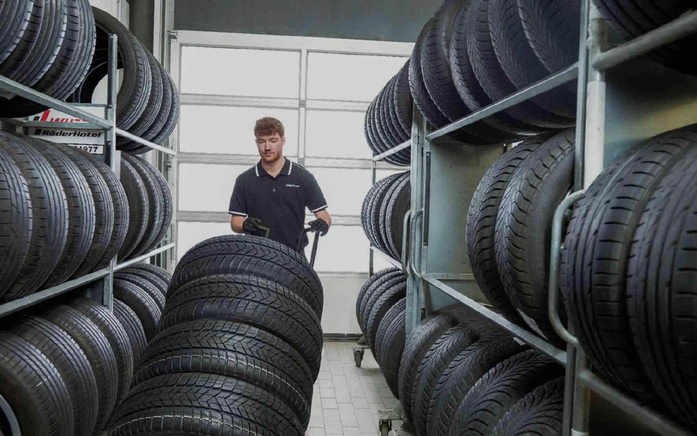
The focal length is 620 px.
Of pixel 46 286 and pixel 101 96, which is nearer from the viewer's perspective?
pixel 46 286

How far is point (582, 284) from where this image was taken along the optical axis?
139 centimetres

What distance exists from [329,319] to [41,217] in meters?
4.47

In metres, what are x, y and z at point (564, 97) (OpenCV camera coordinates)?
(0.72, -0.40, 2.05)

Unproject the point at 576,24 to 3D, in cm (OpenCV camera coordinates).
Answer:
(69, -58, 185)

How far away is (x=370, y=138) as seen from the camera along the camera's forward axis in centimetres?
542

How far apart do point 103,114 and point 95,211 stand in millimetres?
1344

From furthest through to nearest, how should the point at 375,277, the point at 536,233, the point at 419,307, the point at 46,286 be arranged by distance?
the point at 375,277, the point at 419,307, the point at 46,286, the point at 536,233

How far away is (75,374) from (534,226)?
2.19 metres

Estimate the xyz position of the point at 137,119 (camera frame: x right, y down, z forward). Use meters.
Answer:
(-1.46, -0.68, 4.26)

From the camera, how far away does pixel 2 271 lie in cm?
220

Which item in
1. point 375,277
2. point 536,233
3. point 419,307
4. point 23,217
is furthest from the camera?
point 375,277

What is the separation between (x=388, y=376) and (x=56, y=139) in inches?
99.7

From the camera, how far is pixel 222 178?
21.9 ft

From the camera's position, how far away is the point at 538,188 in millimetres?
1863

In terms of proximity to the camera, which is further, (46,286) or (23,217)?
(46,286)

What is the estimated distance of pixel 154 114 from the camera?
4504mm

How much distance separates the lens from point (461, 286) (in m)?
3.44

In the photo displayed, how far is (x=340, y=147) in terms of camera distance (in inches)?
267

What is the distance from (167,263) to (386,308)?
9.11 ft

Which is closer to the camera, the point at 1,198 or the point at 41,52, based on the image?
the point at 1,198

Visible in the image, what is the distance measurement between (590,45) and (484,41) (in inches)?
30.7

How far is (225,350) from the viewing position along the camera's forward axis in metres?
2.41
